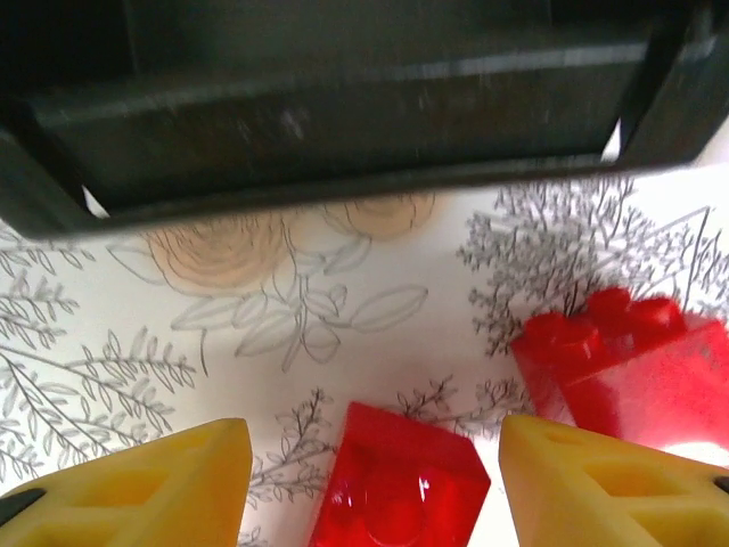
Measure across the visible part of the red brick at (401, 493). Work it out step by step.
Actual size ≈ 3.1 cm
Edge pixels: (331, 473), (478, 516)
Size in pixels = sqrt((478 - 331)^2 + (516 - 473)^2) = 153 px
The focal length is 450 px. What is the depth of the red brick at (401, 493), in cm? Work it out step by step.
Depth = focal length * actual size / size in pixels = 450 * 3.1 / 153 = 9.1 cm
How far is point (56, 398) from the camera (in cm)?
11.4
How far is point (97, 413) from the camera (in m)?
0.114
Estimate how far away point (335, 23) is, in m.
0.103
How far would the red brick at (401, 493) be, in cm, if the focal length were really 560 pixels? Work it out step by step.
Depth = focal length * actual size / size in pixels = 560 * 3.1 / 153 = 11.3 cm
